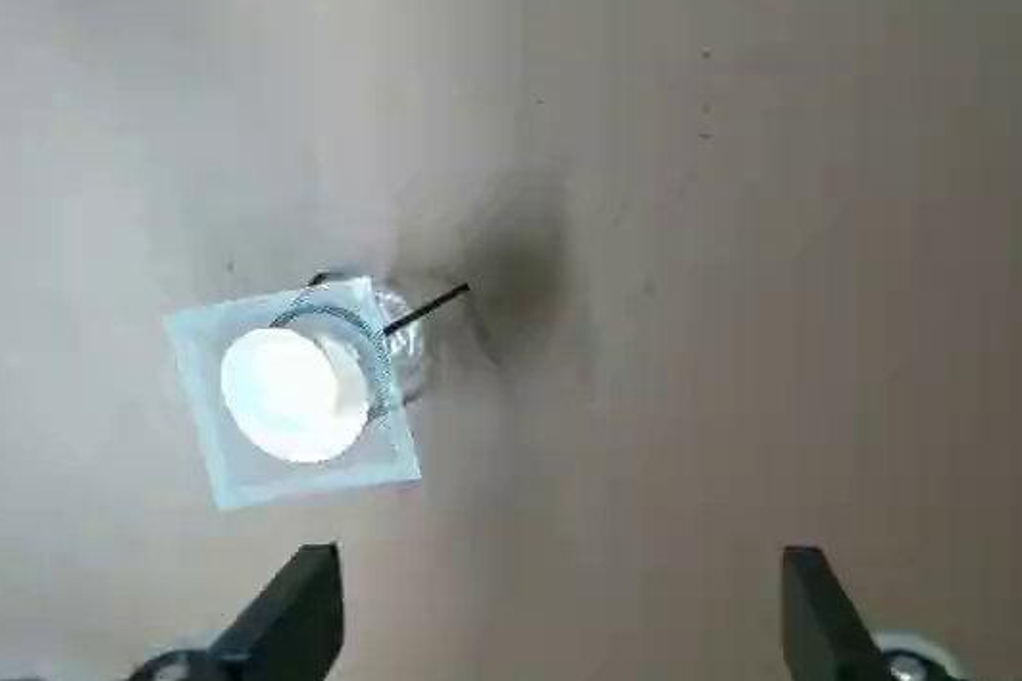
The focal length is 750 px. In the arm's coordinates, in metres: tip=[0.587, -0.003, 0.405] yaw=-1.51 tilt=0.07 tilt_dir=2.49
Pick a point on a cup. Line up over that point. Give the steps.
Cup: at (295, 379)
Where the gripper would land: (624, 275)
Error right in the picture ≈ -0.182 m
Error up in the picture ≈ -0.038 m
Picture right, in the arm's axes = (cos(yaw), sin(yaw)) = (cos(-1.51), sin(-1.51)) = (0.061, -0.998)
Picture up, in the arm's axes = (-sin(yaw), cos(yaw)) = (0.998, 0.061)
Move = error right · picture right + error up · picture up = -0.182 · (0.061, -0.998) + (-0.038) · (0.998, 0.061) = (-0.049, 0.179) m
Goal = tip + move = (0.587, -0.003) + (-0.049, 0.179) = (0.538, 0.176) m
Distance to move = √((-0.049)² + 0.179²) = 0.186 m
Lined up to begin with (within 0.02 m)? 0.186 ≥ 0.02, so no
